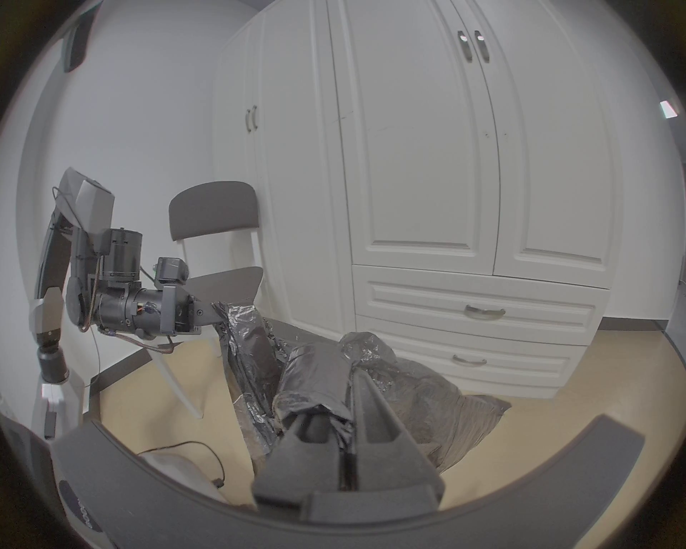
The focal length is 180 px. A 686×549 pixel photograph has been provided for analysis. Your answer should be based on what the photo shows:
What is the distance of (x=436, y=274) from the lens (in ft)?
1.507

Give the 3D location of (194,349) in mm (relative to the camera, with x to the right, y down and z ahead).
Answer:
(-840, 412, 826)

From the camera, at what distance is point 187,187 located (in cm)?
71.8

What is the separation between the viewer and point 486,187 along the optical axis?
13.07 inches

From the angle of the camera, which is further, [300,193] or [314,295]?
[314,295]

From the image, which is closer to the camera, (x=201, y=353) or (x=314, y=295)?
(x=314, y=295)

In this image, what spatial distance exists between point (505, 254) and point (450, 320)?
0.232 m

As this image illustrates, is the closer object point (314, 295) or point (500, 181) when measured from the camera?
point (500, 181)

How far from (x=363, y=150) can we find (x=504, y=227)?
40.4 centimetres

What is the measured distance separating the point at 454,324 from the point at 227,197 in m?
0.902

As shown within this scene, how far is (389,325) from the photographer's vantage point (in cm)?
58.8

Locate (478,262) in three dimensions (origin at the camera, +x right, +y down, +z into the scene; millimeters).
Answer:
(335, -34, 396)

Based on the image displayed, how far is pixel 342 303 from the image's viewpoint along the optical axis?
65.5cm

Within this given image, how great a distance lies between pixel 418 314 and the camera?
0.523m

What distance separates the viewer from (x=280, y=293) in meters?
0.823

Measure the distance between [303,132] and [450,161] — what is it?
44.7 cm

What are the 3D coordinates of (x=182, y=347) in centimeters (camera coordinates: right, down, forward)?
(-94.3, 41.8, 83.0)

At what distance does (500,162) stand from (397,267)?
373mm

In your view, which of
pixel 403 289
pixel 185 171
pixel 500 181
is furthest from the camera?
pixel 185 171

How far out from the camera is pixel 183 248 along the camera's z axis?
2.034 feet

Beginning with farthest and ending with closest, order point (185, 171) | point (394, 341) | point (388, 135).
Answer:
point (185, 171) > point (394, 341) > point (388, 135)

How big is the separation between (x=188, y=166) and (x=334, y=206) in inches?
34.11

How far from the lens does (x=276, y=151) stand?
569 millimetres
